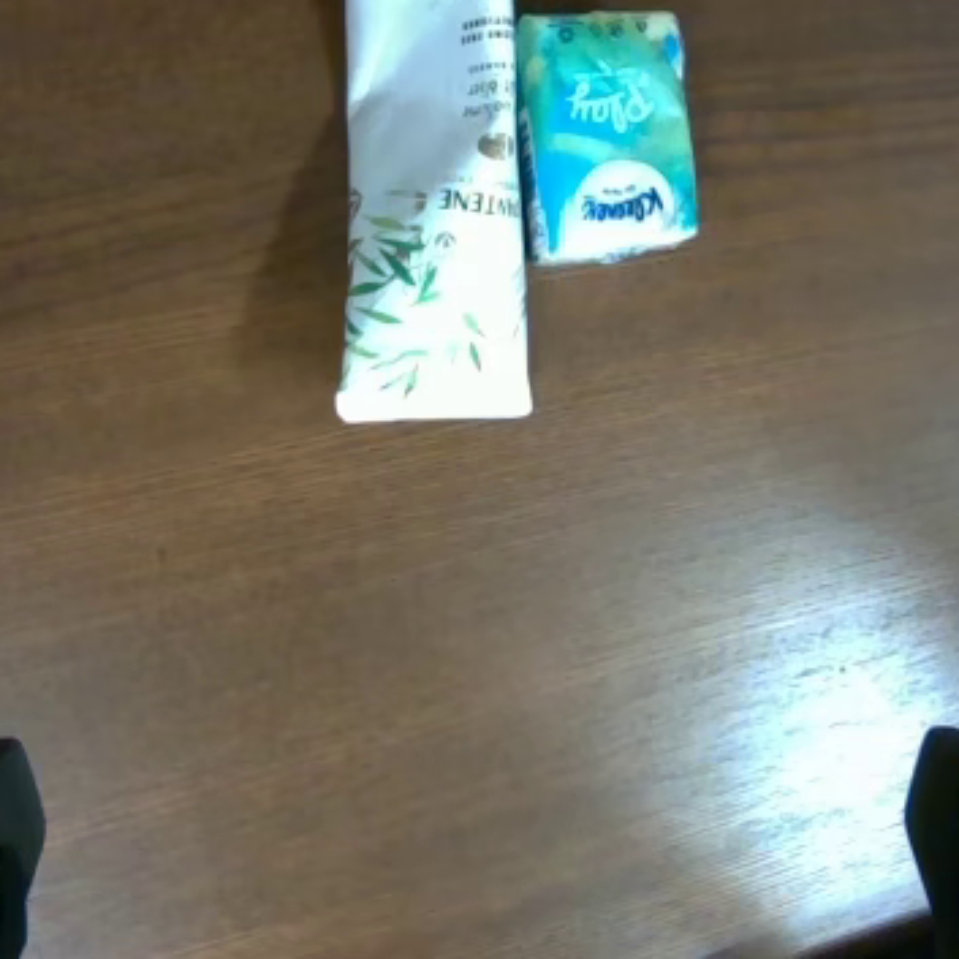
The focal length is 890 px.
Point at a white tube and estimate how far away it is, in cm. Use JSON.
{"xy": [433, 251], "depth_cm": 26.2}
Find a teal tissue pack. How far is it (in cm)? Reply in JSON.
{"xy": [607, 158], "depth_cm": 28.2}
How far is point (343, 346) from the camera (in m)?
0.27
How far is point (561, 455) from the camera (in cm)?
32.0
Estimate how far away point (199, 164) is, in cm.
28.4
